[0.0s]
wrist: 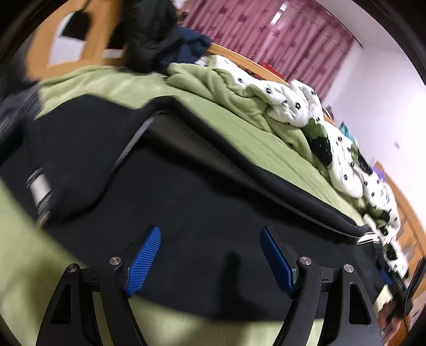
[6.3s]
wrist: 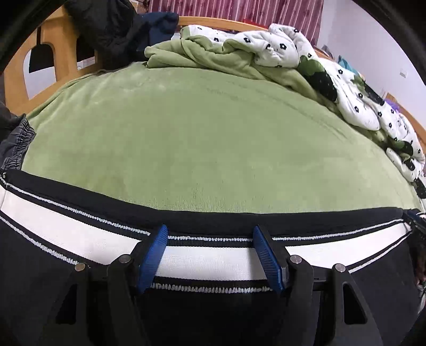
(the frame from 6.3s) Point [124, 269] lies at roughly 64 millimeters from the camera.
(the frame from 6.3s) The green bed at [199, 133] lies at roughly 203 millimeters from the camera.
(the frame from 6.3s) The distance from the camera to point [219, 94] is 309 millimeters.
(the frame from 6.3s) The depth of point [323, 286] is 58 millimeters.
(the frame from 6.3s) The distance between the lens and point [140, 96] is 270 millimeters.
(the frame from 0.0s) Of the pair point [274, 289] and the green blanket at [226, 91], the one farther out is the green blanket at [226, 91].
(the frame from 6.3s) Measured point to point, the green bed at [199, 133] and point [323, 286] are 201 millimeters apart.
